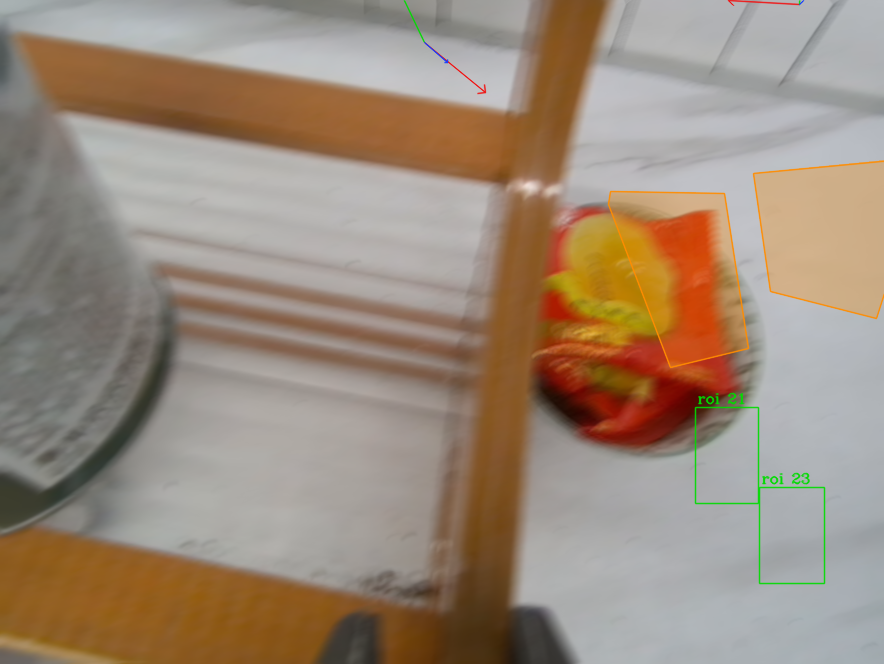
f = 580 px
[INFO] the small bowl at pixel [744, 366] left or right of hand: Right
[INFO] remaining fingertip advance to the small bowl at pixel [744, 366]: 16.6cm
